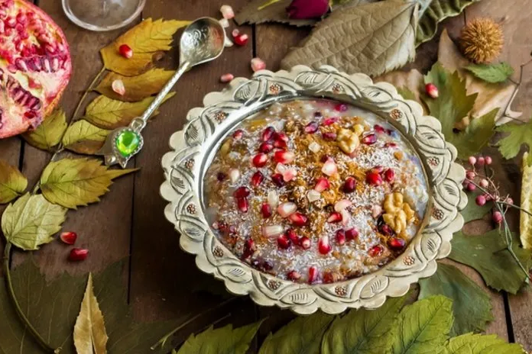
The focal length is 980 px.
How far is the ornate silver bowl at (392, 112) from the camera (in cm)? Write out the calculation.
Opposite edges: (159, 192), (466, 194)
Real size parallel to the image plane ≈ 17.3 cm
Size in pixels = sqrt((466 - 159)^2 + (194 - 192)^2) = 307 px
Distance = focal length * real size / size in pixels = 980 * 17.3 / 307 = 55.2 cm
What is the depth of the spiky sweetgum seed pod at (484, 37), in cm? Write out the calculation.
Opposite edges: (481, 17), (481, 63)
Real size parallel to the image plane ≈ 3.1 cm
Size in pixels = 63 - 17 = 46 px
Distance = focal length * real size / size in pixels = 980 * 3.1 / 46 = 66.0 cm
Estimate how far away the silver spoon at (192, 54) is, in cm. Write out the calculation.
Opposite edges: (220, 22), (104, 161)
Real size parallel to the image plane ≈ 12.0 cm
Size in pixels = sqrt((220 - 104)^2 + (161 - 22)^2) = 181 px
Distance = focal length * real size / size in pixels = 980 * 12.0 / 181 = 65.0 cm
